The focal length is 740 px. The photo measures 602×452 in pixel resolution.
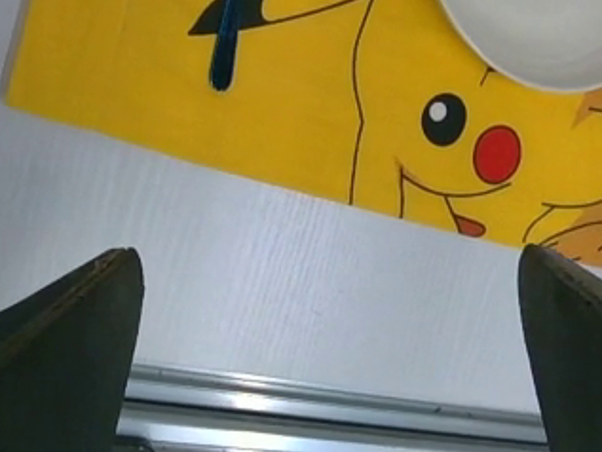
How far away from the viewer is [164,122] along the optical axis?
1.159 ft

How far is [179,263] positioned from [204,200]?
33mm

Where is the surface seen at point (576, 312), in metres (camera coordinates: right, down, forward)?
(0.041, 0.013, 0.111)

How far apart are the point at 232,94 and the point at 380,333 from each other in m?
0.159

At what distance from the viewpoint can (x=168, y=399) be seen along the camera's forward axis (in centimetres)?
38.3

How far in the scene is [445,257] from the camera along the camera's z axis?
430mm

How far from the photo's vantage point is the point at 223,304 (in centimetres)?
38.3

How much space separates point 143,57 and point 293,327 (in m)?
0.160

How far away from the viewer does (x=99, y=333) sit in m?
0.125

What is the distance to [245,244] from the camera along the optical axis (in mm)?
382

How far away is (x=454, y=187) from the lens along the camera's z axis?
42.3 centimetres

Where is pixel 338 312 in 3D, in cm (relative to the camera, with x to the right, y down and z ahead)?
(2.1, 4.7, 41.0)

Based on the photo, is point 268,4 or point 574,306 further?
point 268,4

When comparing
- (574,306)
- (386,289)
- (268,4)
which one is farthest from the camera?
(386,289)

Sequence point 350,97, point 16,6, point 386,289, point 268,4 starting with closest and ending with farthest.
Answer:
1. point 16,6
2. point 268,4
3. point 350,97
4. point 386,289

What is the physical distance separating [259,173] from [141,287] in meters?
0.227

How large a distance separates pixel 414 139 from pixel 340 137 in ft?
0.148

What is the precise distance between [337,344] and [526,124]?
170mm

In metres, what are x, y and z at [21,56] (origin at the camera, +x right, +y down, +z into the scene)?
(-0.123, -0.075, 0.324)

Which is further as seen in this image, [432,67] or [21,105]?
[432,67]

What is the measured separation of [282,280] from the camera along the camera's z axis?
1.290ft

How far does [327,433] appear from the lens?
421 millimetres

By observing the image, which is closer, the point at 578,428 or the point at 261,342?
the point at 578,428
